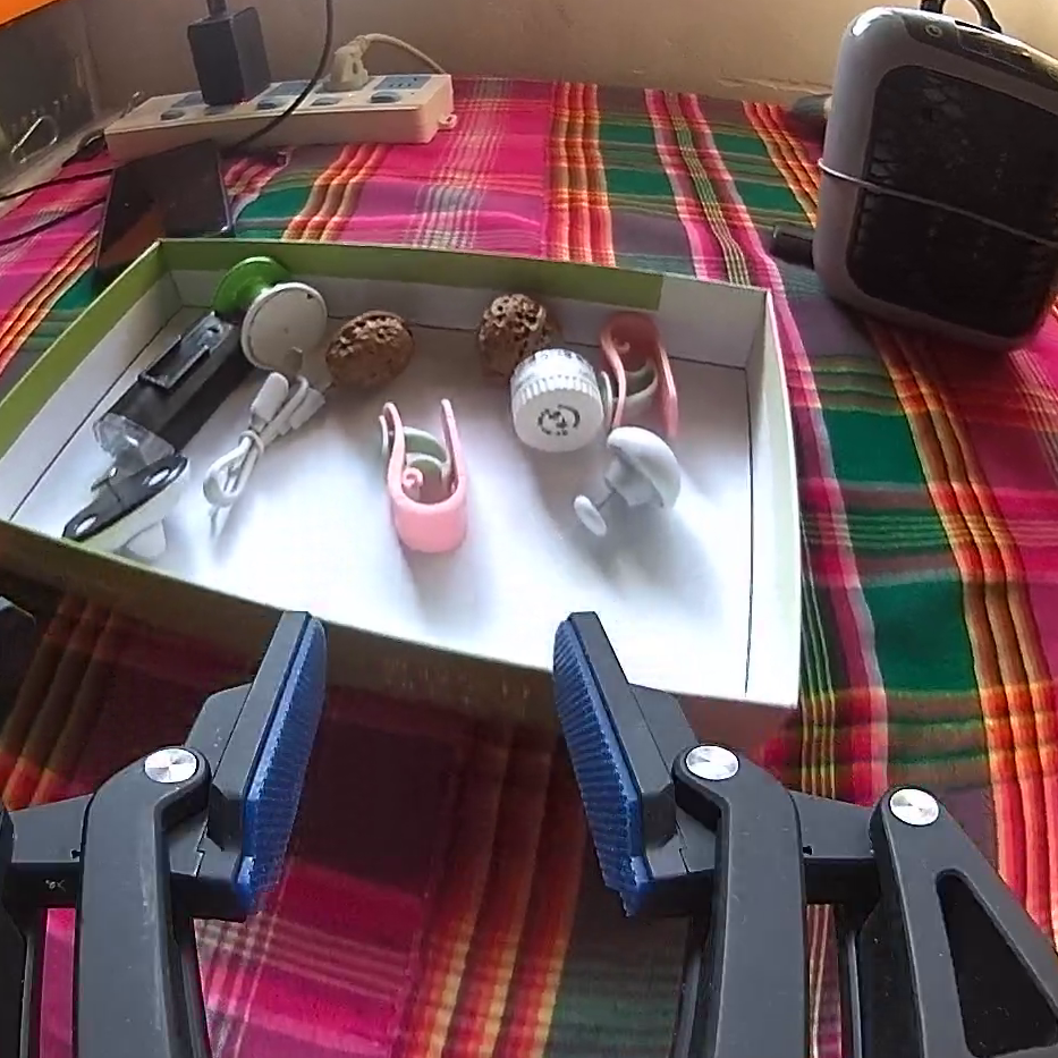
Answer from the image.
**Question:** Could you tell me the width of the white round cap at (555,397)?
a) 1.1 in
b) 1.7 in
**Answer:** a

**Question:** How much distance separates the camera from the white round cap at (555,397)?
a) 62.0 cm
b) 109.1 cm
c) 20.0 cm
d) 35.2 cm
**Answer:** c

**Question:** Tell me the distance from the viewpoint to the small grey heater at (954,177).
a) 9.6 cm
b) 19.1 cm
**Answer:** b

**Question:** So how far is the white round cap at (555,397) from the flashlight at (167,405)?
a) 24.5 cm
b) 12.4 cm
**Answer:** b

